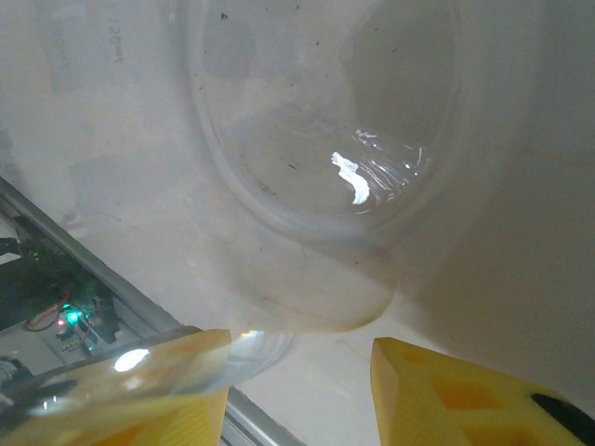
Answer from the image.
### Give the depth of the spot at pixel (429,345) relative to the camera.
3.9 inches

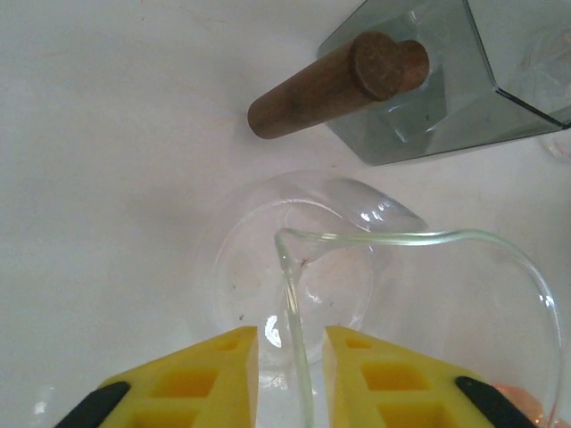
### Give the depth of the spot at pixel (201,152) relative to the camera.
6.6 inches

